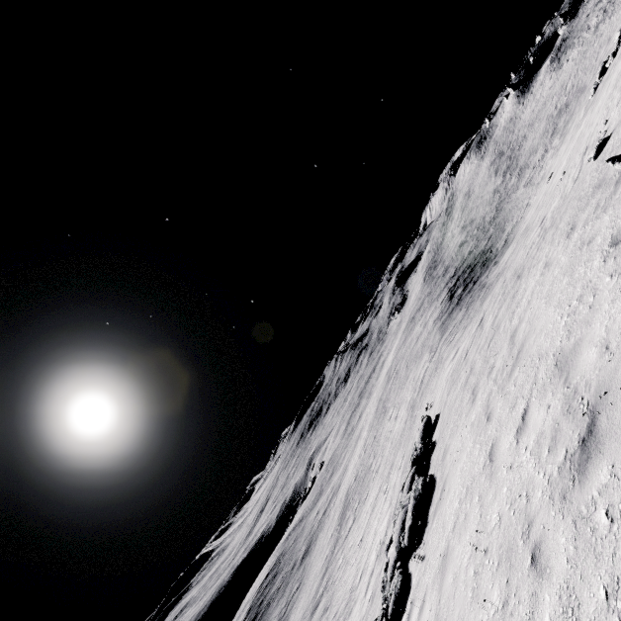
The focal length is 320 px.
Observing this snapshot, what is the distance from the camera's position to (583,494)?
308 cm

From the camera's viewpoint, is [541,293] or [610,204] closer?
[610,204]

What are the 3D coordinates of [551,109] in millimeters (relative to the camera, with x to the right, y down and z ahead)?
(39736, -33115, 52091)

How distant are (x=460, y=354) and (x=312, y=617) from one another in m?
26.2

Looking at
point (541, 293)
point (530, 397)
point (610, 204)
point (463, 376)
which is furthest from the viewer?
point (463, 376)

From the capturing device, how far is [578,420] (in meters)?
3.74

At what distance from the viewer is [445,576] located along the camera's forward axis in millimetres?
5475

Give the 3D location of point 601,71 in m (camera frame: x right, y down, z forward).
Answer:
(21.03, -17.21, 22.81)

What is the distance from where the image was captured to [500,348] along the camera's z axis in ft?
30.2

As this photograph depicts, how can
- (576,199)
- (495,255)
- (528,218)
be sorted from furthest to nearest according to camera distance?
(495,255), (528,218), (576,199)

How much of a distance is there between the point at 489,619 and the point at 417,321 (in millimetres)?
54672

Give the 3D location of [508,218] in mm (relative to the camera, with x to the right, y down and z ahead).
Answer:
(25292, -11757, 40238)

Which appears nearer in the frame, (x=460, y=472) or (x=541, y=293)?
(x=460, y=472)

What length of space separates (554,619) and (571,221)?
9.32m

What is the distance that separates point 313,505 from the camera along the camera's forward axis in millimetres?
64506

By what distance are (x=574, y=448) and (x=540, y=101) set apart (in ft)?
272

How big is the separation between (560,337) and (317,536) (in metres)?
52.6

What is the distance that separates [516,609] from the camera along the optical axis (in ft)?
10.8

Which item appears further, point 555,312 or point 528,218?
point 528,218

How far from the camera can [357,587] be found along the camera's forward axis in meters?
20.6

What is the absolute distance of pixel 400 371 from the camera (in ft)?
135

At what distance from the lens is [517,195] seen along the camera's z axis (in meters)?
43.8

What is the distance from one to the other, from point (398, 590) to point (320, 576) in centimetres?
3081
